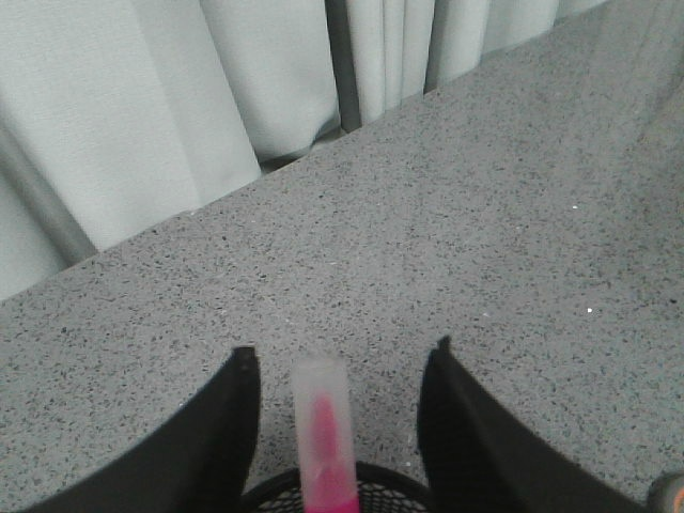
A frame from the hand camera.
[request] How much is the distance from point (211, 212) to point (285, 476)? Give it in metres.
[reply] 0.241 m
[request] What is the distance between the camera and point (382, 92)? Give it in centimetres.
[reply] 45.0 cm
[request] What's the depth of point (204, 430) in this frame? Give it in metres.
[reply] 0.078 m
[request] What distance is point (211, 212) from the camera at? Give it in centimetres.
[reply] 36.5 cm
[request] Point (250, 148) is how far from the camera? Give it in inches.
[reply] 14.9 in
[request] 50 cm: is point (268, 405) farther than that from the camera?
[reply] no
